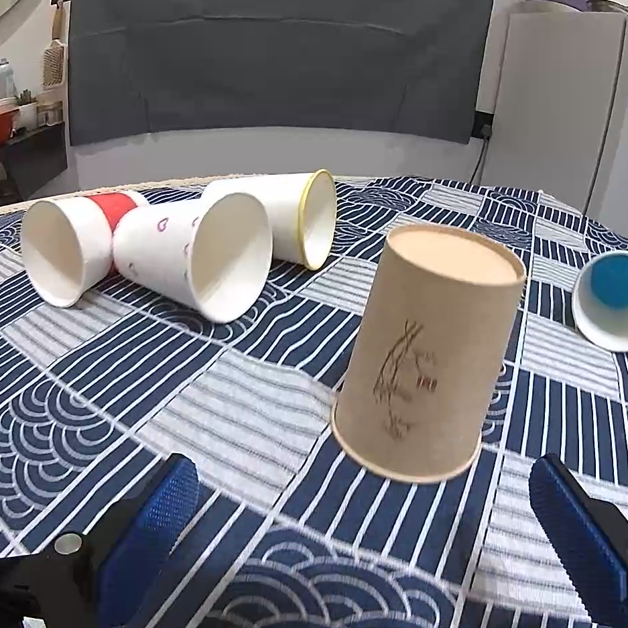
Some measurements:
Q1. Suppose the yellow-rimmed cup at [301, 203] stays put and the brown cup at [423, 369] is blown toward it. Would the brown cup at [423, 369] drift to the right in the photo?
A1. no

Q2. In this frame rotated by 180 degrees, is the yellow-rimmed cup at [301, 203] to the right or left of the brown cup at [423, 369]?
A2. right

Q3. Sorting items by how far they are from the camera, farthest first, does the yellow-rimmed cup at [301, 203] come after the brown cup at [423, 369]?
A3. no

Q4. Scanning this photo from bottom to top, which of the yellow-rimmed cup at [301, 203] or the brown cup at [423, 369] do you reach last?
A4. the yellow-rimmed cup

